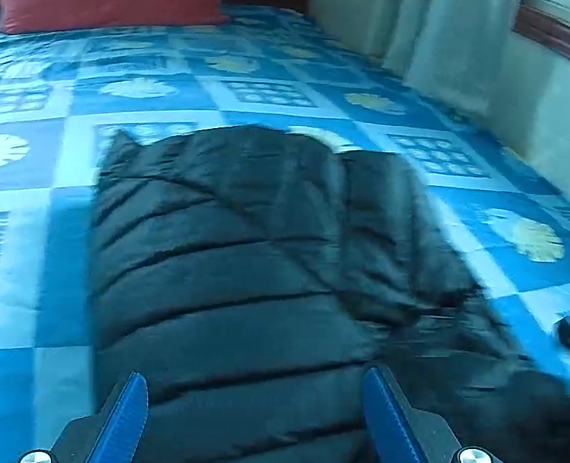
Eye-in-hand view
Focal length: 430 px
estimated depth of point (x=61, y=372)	265 mm
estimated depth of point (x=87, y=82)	731 mm
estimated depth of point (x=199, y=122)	634 mm
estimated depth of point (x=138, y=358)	190 mm
